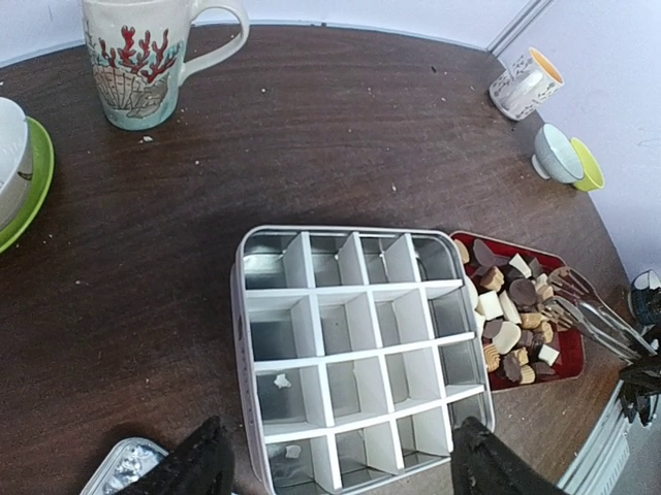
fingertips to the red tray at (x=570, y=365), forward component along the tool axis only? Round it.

22 cm

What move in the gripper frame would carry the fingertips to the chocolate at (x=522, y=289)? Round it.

right 19 cm, down 9 cm and forward 24 cm

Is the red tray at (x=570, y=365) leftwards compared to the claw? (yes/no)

no

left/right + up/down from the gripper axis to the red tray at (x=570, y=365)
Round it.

right 30 cm and down 20 cm

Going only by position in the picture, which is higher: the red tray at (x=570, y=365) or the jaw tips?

the red tray at (x=570, y=365)

